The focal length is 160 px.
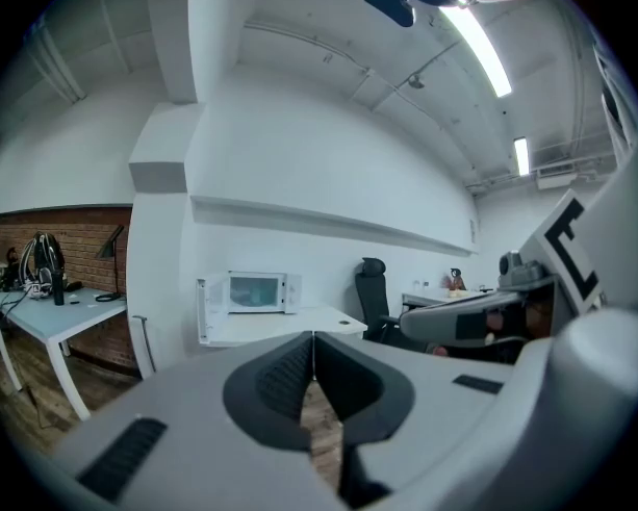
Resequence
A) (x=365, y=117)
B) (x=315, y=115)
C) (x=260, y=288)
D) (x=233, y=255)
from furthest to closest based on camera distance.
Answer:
1. (x=365, y=117)
2. (x=315, y=115)
3. (x=233, y=255)
4. (x=260, y=288)

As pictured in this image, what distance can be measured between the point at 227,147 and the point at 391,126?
2.107 m

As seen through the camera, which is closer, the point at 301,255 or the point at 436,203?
the point at 301,255

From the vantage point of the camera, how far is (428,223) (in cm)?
184.2

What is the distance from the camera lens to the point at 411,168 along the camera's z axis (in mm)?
1774

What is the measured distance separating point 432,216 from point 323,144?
69.15 inches

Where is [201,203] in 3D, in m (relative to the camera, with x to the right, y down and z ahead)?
(-0.847, -0.376, 0.944)

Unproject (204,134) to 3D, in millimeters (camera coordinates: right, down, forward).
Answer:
(-801, -851, 787)

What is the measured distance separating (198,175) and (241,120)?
1.896ft

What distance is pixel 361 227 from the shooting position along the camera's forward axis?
153.7 cm

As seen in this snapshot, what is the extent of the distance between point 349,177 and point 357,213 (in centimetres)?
34.5

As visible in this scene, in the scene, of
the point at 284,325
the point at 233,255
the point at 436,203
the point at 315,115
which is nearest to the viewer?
the point at 284,325

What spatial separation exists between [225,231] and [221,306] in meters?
0.599

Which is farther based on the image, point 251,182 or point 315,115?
point 315,115

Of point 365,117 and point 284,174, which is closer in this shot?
point 284,174

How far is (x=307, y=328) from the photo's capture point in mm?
749

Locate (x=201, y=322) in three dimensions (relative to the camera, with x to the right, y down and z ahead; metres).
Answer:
(-0.410, 0.234, 0.448)

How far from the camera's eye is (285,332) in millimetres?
677

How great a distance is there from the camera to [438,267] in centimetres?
219.5

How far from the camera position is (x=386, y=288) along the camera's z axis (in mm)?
1663

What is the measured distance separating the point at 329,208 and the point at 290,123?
838 millimetres

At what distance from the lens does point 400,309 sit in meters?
1.761

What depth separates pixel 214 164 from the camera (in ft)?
2.847
